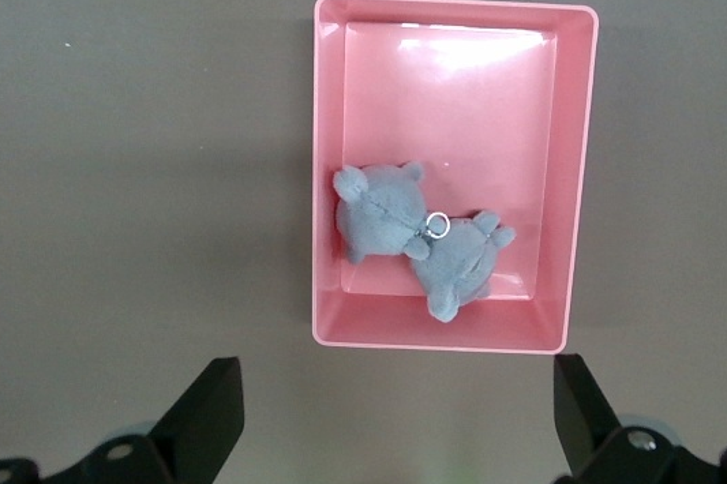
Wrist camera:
Operator: does the gripper need to shift left to line up with the grey plush toy @ (454, 271)
(Y/N)
Robot: N
Operator: To get the tool pointing straight at the glossy pink bin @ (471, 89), which way do I go and by how much? I need it in metres.
Robot: right: 0.055, then up: 0.101
Operator: How much further along its pointing direction must the tool tip go to reach the level of the grey plush toy @ (454, 271)? I need it in metres.
Robot: 0.345
